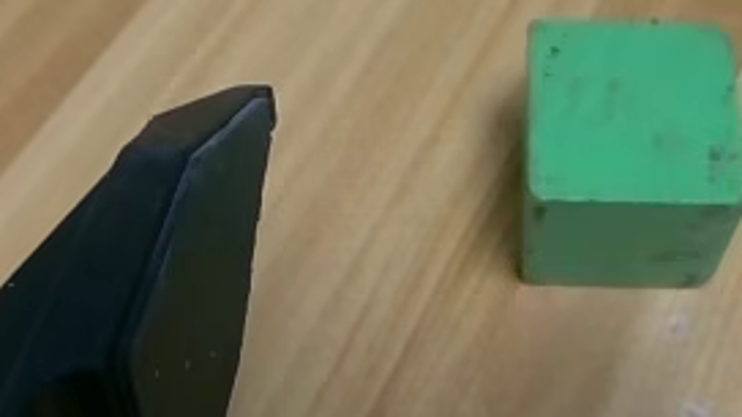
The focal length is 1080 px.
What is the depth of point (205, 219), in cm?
9.6
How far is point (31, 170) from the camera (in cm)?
23.7
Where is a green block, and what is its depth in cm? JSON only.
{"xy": [639, 178], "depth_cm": 19.1}
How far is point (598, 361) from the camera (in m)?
0.214
